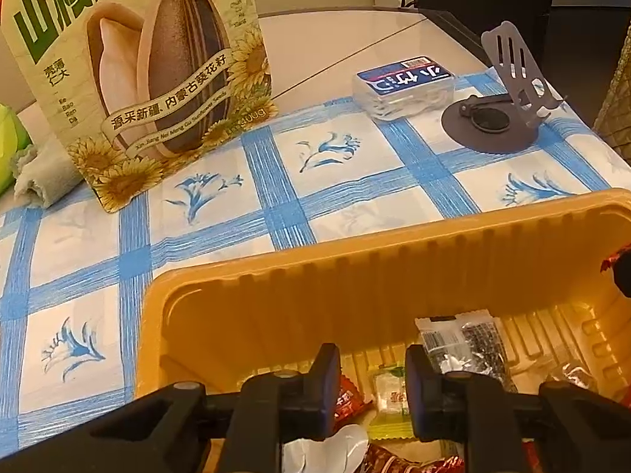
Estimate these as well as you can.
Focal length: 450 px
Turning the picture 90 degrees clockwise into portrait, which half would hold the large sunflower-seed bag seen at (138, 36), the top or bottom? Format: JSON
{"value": "top"}
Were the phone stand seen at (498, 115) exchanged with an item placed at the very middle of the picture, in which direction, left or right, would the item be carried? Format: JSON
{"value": "right"}
